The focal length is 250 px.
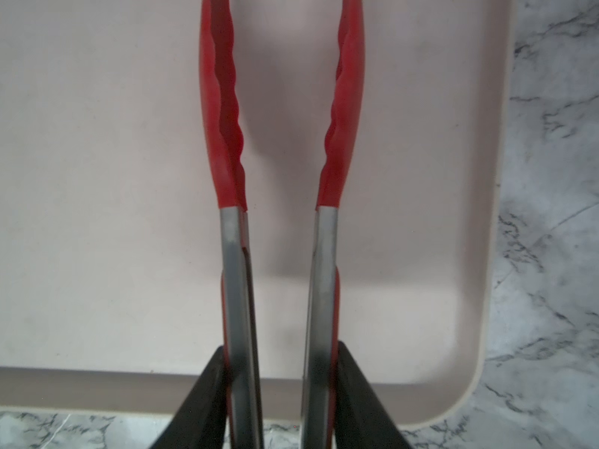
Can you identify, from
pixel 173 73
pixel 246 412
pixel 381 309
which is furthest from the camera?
pixel 381 309

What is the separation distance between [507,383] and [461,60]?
154mm

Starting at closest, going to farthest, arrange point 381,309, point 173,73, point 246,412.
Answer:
point 246,412 < point 173,73 < point 381,309

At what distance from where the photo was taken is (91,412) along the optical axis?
0.116 m

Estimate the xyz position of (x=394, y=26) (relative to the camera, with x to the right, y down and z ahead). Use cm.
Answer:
(4.3, -8.5, 11.7)

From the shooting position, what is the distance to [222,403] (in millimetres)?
82

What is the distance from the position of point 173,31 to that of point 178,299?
0.395 ft

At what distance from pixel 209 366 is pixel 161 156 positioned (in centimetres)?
9.0

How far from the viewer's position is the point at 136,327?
0.125m

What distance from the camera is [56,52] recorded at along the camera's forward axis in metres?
0.108

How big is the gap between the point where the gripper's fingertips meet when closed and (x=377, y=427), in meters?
0.041

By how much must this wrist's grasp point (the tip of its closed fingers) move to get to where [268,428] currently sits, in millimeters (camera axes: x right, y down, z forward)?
(-10, 56, 43)

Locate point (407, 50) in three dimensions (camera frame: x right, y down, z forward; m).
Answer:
(0.049, -0.075, 0.119)

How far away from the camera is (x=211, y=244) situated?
0.404 feet

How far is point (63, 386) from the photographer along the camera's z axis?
12.3cm

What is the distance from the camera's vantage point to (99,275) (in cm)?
12.1

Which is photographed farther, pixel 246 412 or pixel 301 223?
pixel 301 223

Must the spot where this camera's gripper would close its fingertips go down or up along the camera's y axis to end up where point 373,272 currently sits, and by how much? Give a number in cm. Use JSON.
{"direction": "up", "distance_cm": 2.6}

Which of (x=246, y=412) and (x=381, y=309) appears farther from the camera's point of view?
(x=381, y=309)

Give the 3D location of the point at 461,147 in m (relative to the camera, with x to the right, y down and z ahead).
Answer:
(0.076, -0.034, 0.126)

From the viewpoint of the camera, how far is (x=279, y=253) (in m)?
0.126

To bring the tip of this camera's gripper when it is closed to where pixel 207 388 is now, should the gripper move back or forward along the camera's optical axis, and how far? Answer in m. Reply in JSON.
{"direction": "back", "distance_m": 0.024}

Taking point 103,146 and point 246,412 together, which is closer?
point 246,412

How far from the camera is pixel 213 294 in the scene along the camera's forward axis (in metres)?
0.126

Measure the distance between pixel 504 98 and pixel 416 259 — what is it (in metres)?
0.080

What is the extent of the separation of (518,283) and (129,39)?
8.67 inches

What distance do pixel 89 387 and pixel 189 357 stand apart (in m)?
0.054
